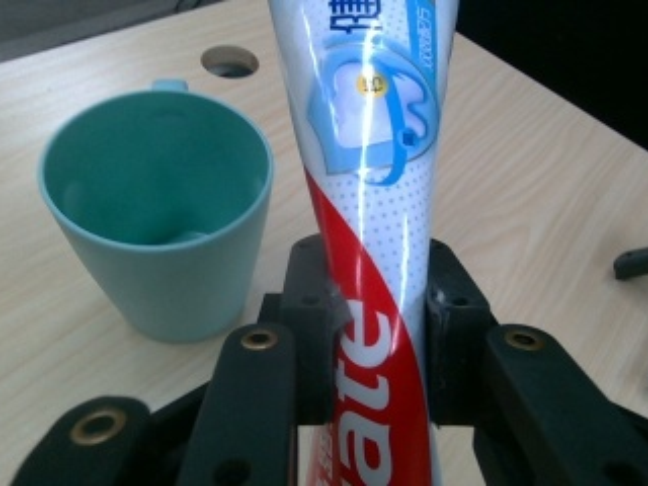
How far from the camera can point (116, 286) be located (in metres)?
0.173

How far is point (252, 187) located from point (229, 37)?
0.262 metres

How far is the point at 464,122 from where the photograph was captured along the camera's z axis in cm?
39.2

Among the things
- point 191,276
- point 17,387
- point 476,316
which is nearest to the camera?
point 476,316

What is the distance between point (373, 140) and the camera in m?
0.083

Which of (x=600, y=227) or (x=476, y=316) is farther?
(x=600, y=227)

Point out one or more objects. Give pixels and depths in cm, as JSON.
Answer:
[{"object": "teal mug", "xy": [154, 203], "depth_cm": 23.6}]

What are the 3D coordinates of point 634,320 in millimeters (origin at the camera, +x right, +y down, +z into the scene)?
(211, 53, 294)

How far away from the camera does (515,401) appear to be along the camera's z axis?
6.1 cm

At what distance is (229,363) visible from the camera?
6.6 cm

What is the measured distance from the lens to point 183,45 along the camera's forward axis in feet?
1.272

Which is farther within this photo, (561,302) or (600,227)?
(600,227)

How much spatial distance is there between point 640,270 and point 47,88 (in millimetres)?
447

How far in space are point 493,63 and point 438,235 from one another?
0.260 m

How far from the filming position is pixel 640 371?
0.892 feet

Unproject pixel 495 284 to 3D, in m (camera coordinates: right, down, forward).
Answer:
(0.114, 0.028, 0.292)

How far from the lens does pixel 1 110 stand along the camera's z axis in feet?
1.008

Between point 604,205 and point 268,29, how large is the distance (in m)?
0.342
